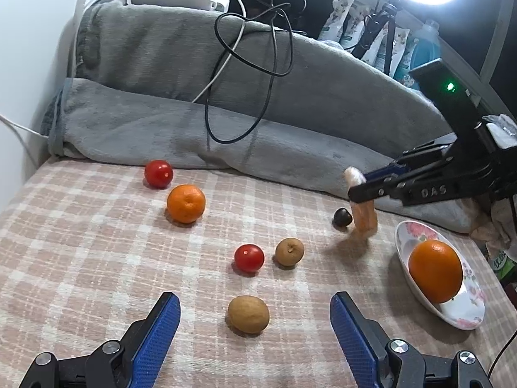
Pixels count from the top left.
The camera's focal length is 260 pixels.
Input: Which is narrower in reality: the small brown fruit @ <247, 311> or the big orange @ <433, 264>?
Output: small brown fruit
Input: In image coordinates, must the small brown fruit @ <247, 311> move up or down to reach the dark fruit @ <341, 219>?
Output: up
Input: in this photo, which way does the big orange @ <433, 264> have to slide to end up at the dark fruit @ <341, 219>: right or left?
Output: left
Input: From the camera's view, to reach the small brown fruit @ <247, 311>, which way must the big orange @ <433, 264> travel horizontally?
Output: left
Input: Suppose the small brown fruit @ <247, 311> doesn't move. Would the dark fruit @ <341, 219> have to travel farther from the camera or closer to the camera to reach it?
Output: closer
